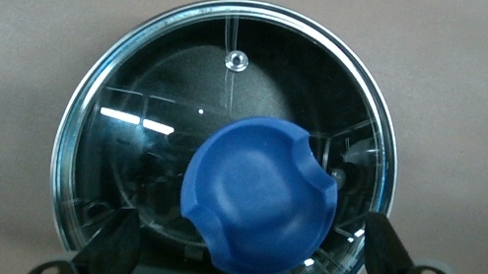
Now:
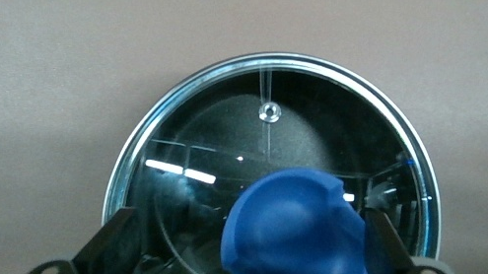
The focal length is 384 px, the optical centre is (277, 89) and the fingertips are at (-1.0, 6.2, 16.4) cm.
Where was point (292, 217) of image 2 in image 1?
[255, 167]
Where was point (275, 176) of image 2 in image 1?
[239, 125]
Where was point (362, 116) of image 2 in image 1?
[328, 74]
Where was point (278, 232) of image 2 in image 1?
[240, 182]
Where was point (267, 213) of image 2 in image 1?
[230, 163]
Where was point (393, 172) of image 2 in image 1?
[352, 134]
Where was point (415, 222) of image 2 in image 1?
[371, 177]
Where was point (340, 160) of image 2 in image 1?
[301, 118]
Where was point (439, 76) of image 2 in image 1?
[403, 41]
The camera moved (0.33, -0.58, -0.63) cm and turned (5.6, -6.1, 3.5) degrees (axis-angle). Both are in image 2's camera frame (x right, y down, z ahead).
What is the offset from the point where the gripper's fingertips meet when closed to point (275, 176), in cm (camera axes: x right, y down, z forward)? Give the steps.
Same point in image 1: (239, 125)
Lens distortion: small
Corrected for the turn = (239, 125) rotated by (-5.6, 6.1, -3.5) degrees = (283, 164)
Disparity in y = 164 - 176 = -12 px
Pixels from centre = 164 - 89 = 75 px
Depth = (focal length * move down - pixels from centre * move ahead) / disparity = (384 * (-0.58) - 75 * (-0.63)) / (-12) = (-222.72 - (-47.25)) / (-12) = -175.47 / (-12) = 14.6 cm
Right of the camera = (x - centre x) * depth / focal length = (275 - 277) * 14.6 / 384 = -0.1 cm
Down from the camera = (y - centre y) * depth / focal length = (176 - 89) * 14.6 / 384 = 3.3 cm
Offset = (right, down, depth) - fingertips = (-0.1, 3.3, 14.6) - (-1.0, 6.2, 16.4) = (0.9, -2.9, -1.8) cm
If I closed now, would that point be between the fingertips? no
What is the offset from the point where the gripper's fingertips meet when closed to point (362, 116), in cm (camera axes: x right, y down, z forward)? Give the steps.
Same point in image 1: (328, 74)
Lens distortion: small
Corrected for the turn = (328, 74) rotated by (-5.6, 6.1, -3.5) degrees = (371, 107)
Disparity in x = 371 - 362 = 9 px, too small to triangulate
Depth ~ 22.7 cm
Right of the camera = (x - centre x) * depth / focal length = (362 - 277) * 22.7 / 384 = 5.0 cm
Down from the camera = (y - centre y) * depth / focal length = (116 - 89) * 22.7 / 384 = 1.6 cm
Offset = (right, down, depth) - fingertips = (5.0, 1.6, 22.7) - (-1.0, 6.2, 16.4) = (6.0, -4.6, 6.3) cm
If I closed now, would that point be between the fingertips? no
